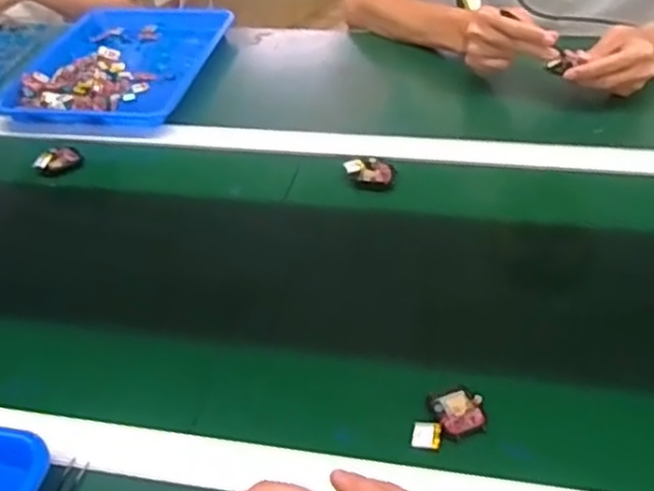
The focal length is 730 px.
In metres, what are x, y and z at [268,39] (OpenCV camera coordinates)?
(-0.087, -0.305, 1.087)

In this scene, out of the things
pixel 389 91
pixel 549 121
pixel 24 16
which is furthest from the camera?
pixel 24 16

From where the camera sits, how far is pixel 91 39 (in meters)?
1.089

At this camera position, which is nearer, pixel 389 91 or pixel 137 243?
pixel 389 91

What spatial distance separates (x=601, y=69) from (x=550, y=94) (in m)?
0.170

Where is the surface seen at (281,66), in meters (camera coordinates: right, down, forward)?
(-0.067, -0.263, 1.078)

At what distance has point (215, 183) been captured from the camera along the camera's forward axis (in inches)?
32.44

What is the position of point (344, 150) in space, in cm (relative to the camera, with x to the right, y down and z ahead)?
(2.1, -11.1, 85.6)

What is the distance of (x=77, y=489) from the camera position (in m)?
0.545

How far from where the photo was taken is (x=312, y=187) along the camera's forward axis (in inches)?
32.04

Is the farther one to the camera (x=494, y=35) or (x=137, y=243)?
(x=137, y=243)

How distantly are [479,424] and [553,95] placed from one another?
600mm

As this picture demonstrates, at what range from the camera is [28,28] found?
1.122 meters

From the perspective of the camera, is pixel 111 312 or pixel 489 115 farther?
pixel 111 312

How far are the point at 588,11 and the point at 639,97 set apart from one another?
26.1 centimetres

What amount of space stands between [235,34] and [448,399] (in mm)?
705

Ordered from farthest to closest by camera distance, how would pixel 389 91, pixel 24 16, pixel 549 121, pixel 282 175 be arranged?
pixel 24 16 > pixel 389 91 > pixel 549 121 > pixel 282 175

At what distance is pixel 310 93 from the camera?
3.524 ft

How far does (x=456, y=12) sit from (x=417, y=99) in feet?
0.483

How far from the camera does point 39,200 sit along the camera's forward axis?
1.228m

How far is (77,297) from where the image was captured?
1293mm

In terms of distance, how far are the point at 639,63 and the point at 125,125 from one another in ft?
2.007

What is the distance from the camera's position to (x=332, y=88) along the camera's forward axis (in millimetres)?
1071
